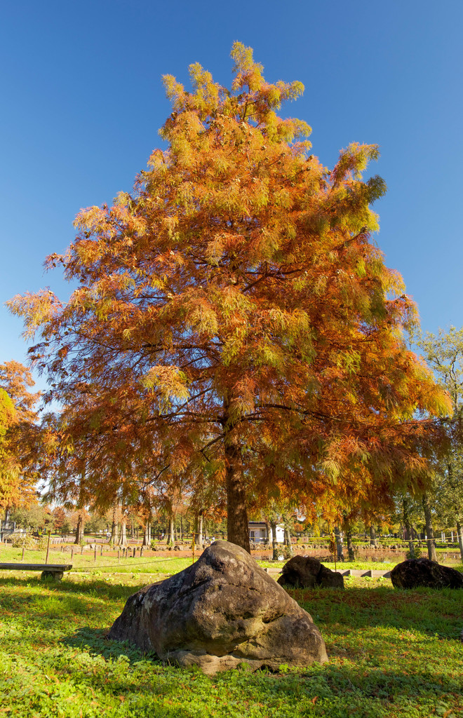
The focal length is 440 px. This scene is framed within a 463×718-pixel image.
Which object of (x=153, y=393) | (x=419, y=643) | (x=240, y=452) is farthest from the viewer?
(x=240, y=452)

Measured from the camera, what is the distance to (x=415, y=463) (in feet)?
19.4

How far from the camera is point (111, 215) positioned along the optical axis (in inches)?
314

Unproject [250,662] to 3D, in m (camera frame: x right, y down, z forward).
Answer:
(0.19, 2.96, 4.34)

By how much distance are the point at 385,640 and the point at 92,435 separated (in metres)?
5.48

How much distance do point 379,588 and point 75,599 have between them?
655 centimetres

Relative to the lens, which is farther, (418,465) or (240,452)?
(240,452)

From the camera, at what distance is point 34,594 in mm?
7266

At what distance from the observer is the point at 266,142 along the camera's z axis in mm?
9398

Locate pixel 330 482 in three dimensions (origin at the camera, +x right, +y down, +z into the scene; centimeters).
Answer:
(139, 173, 623)

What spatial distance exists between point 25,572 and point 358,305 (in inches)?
479

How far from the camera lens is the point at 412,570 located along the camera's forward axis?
9867mm

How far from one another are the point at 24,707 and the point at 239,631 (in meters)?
1.90

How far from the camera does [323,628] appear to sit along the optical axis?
20.2 ft

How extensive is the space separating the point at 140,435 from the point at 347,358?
3.70 meters

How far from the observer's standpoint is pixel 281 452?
6.62 metres

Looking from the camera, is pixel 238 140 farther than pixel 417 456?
Yes

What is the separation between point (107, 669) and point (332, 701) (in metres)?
2.00

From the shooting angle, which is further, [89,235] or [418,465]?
[89,235]

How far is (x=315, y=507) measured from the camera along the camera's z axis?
28.8 feet

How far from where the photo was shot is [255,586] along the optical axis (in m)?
4.47

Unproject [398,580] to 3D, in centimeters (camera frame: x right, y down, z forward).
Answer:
(372, 493, 988)

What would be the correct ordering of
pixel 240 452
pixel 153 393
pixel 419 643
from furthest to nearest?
1. pixel 240 452
2. pixel 153 393
3. pixel 419 643
